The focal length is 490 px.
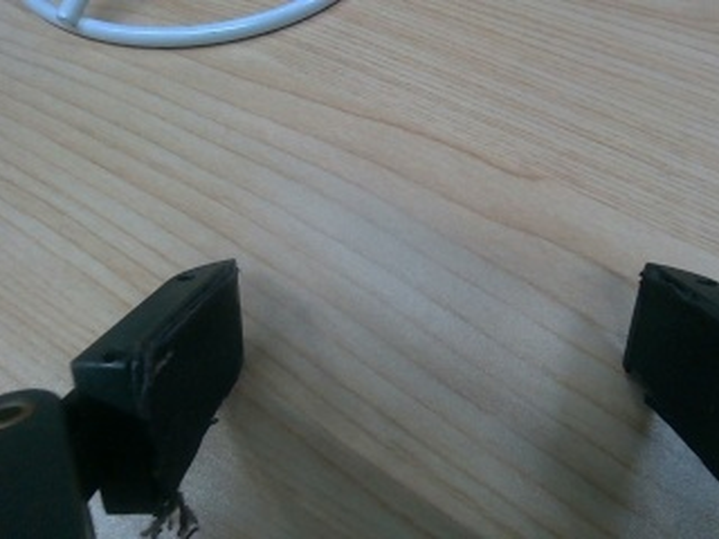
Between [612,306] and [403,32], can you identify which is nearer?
[612,306]

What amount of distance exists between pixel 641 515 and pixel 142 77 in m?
0.172

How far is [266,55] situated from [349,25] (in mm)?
29

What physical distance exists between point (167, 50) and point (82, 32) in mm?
28

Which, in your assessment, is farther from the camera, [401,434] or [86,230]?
[86,230]

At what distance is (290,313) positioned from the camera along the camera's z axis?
115mm

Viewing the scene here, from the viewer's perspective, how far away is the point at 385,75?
147 mm

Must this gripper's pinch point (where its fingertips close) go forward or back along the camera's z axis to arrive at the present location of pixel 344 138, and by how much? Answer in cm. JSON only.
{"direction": "forward", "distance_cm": 2.5}

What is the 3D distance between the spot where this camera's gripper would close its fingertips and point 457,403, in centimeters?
2.3

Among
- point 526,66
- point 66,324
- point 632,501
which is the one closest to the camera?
point 632,501

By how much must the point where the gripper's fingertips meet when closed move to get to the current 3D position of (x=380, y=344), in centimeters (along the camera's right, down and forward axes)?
(-1.0, 0.8, -0.2)

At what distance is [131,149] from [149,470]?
0.101 metres

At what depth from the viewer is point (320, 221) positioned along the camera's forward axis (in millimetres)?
125

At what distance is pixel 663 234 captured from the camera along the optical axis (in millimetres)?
118

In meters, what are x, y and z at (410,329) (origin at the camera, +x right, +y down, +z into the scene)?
(0.012, 0.014, 0.111)

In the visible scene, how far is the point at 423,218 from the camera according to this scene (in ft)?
0.406

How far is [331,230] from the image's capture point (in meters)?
0.124

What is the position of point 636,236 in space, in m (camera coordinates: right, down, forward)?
(0.070, -0.008, 0.118)

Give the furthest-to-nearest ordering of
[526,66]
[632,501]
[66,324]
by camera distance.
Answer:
[526,66] > [66,324] > [632,501]

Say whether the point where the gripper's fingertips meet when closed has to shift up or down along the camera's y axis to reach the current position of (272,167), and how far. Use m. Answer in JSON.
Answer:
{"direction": "up", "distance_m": 0.036}

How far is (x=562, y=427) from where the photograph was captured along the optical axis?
100mm

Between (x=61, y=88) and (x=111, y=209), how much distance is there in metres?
0.051

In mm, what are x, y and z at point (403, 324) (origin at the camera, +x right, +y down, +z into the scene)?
(10, 13, 112)

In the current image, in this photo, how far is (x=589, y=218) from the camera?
4.78 inches

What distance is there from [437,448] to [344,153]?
8.0 centimetres

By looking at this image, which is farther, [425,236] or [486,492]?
[425,236]

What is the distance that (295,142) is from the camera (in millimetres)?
137
